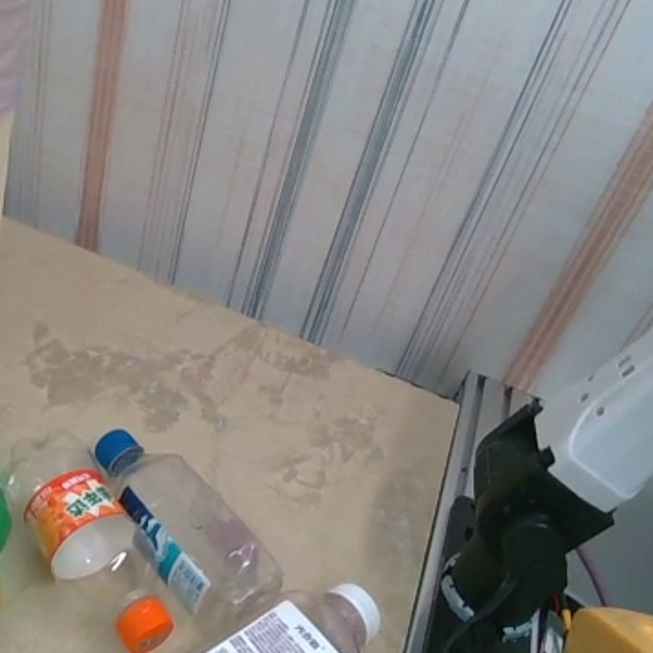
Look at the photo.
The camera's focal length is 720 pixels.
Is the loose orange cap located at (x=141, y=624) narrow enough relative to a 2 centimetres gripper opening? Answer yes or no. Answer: No
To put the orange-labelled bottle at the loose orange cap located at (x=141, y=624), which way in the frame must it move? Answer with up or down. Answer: down
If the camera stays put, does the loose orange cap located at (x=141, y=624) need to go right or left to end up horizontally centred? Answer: right
